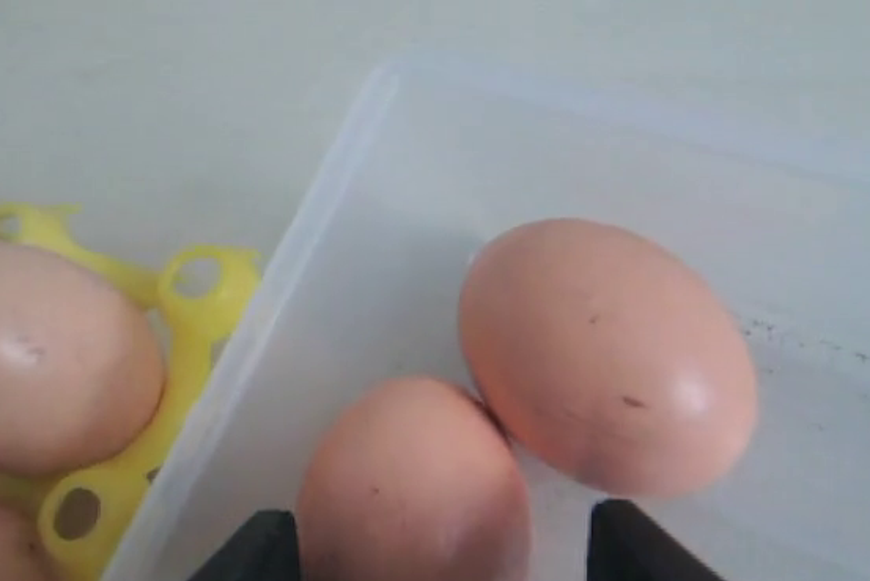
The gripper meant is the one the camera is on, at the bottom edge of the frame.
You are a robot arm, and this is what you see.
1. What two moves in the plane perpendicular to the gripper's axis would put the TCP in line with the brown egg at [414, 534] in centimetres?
0.4 cm left, then 0.5 cm up
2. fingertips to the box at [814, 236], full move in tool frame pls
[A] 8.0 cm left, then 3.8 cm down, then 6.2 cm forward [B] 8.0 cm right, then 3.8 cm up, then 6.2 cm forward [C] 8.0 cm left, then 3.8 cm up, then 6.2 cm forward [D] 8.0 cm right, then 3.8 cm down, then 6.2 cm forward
[B] 8.0 cm right, then 3.8 cm up, then 6.2 cm forward
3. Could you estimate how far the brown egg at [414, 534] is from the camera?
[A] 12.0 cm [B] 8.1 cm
[A] 12.0 cm
